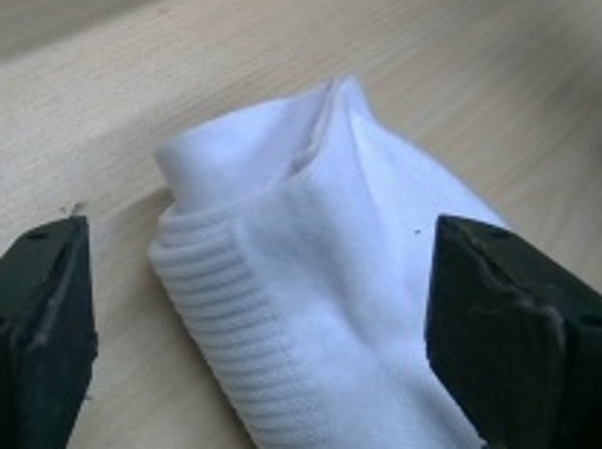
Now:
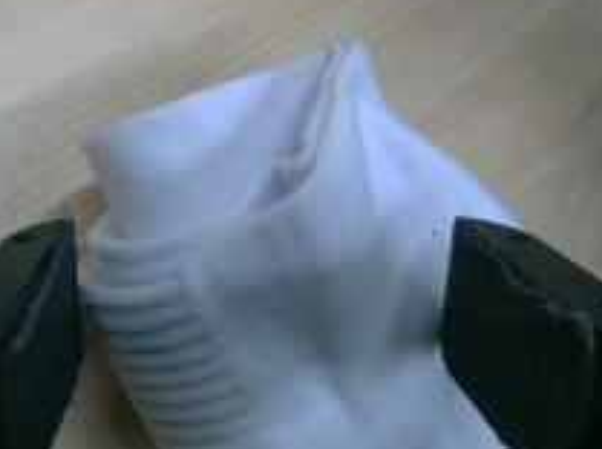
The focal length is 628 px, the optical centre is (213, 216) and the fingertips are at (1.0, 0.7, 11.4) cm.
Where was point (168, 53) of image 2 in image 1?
[210, 96]
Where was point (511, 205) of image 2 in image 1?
[500, 213]
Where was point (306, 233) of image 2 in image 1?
[316, 194]
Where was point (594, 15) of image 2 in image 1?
[565, 62]
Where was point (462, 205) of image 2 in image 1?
[448, 206]
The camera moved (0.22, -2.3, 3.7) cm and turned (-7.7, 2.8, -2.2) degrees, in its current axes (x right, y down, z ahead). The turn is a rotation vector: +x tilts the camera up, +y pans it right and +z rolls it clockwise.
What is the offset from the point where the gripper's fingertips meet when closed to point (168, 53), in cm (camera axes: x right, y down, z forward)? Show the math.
Same point in image 1: (210, 96)
Lens distortion: small
Without the rotation = (210, 96) rotated by (7.7, -2.8, 2.2) degrees = (185, 5)
Parallax in y = 5 - 53 = -48 px
Pixels from centre = 5 - 216 = -211 px
Depth = (focal length × move down - pixels from centre × move ahead) / parallax = (628 × (-2.3) - (-211) × 3.7) / (-48) = (-1444.4 - (-780.7)) / (-48) = -663.7 / (-48) = 13.8 cm
Right of the camera = (x - centre x) × depth / focal length = (168 - 213) × 13.8 / 628 = -1.0 cm
Down from the camera = (y - centre y) × depth / focal length = (53 - 216) × 13.8 / 628 = -3.6 cm
Offset = (right, down, depth) - fingertips = (-1.0, -3.6, 13.8) - (1.0, 0.7, 11.4) = (-2.0, -4.3, 2.4) cm
Would closing now pinch that exact spot? no
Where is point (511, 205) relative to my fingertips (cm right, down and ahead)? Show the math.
Same point in image 1: (500, 213)
Lens distortion: small
Without the rotation = (500, 213) rotated by (7.7, -2.8, 2.2) degrees = (467, 139)
Parallax in y = 139 - 205 = -66 px
Pixels from centre = 139 - 216 = -77 px
Depth = (focal length × move down - pixels from centre × move ahead) / parallax = (628 × (-2.3) - (-77) × 3.7) / (-66) = (-1444.4 - (-284.9)) / (-66) = -1159.5 / (-66) = 17.6 cm
Right of the camera = (x - centre x) × depth / focal length = (511 - 213) × 17.6 / 628 = 8.4 cm
Down from the camera = (y - centre y) × depth / focal length = (205 - 216) × 17.6 / 628 = -0.3 cm
Offset = (right, down, depth) - fingertips = (8.4, -0.3, 17.6) - (1.0, 0.7, 11.4) = (7.4, -1.0, 6.2) cm
Would closing now pinch that exact spot? no
